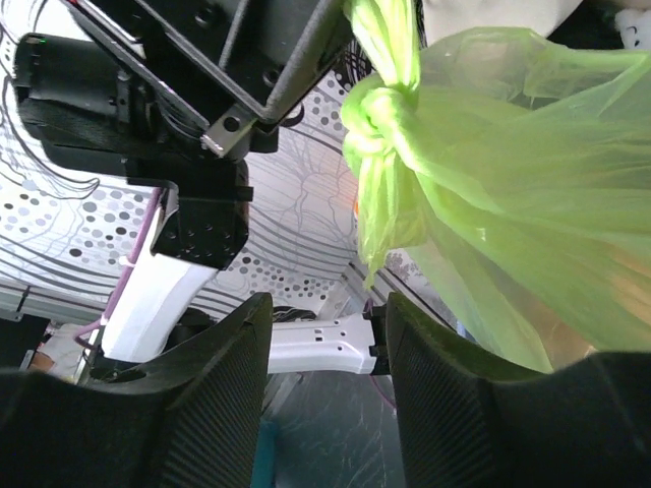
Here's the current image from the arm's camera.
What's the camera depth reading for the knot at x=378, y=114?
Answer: 11.3 centimetres
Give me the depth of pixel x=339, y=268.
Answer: 85.5 centimetres
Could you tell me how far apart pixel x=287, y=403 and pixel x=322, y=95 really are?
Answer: 62.5 centimetres
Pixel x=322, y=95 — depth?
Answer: 68.3 centimetres
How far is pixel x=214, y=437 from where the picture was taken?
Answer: 7.6 centimetres
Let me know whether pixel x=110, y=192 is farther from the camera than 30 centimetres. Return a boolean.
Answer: True
